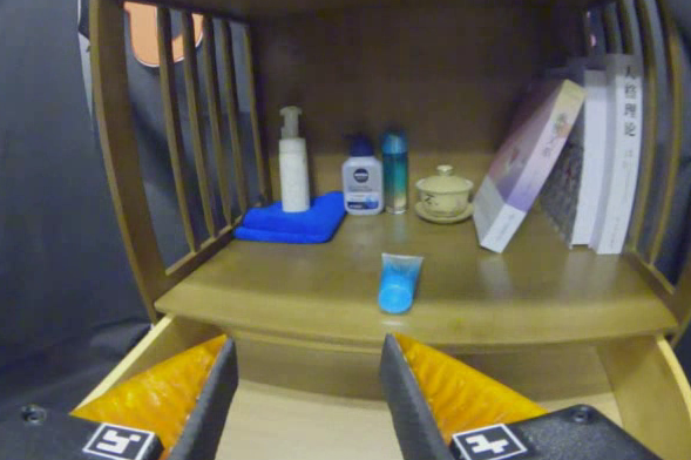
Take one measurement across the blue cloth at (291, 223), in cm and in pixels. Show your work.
Actual span ≈ 16.5 cm
Edges: (234, 235), (345, 213)
Span in the image = √((345 - 234)² + (235 - 213)²) = 113 px
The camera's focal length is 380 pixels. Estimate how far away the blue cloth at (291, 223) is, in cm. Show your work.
Depth = focal length · actual span / span in the image = 380 · 16.5 / 113 = 55.5 cm
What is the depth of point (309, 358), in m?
0.42
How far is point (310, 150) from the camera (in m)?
0.62
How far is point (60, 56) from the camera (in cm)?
89.0
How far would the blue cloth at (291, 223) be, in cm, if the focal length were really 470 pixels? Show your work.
Depth = focal length · actual span / span in the image = 470 · 16.5 / 113 = 68.6 cm
